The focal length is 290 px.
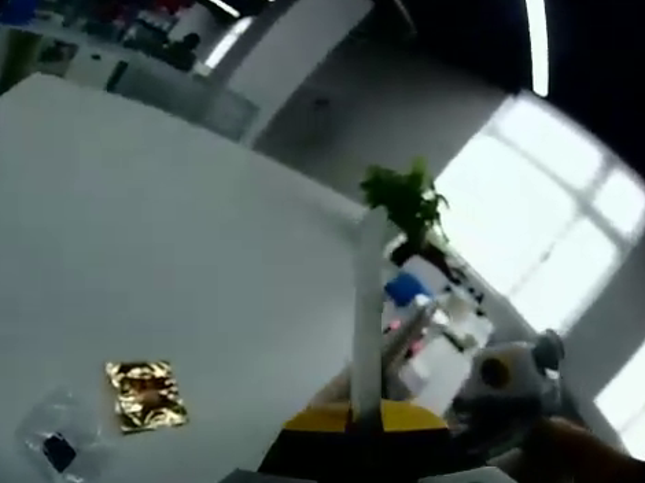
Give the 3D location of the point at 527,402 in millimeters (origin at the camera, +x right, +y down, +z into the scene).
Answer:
(154, 119, 154)

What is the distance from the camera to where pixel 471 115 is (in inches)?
87.09

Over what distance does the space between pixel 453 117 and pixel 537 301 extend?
1.742 metres

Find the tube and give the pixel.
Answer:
(367, 312)

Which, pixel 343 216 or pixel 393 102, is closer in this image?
pixel 343 216

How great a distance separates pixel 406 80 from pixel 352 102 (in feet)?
2.052

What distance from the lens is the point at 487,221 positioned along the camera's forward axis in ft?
6.688

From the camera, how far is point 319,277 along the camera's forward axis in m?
0.574

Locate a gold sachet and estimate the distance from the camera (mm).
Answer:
(146, 395), 179 mm

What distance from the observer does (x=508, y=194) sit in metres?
1.969

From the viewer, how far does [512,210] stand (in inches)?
76.14

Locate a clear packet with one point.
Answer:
(59,443)

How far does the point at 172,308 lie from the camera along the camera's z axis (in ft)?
0.914

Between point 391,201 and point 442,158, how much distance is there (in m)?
1.608

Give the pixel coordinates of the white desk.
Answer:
(94,242)

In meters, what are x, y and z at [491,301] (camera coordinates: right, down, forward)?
(1.271, 0.425, 1.894)

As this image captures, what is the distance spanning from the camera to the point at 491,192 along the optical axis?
2051mm

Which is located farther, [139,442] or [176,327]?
[176,327]

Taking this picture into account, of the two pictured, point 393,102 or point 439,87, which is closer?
point 439,87

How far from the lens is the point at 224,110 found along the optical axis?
5.487ft

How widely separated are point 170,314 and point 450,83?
2.981m
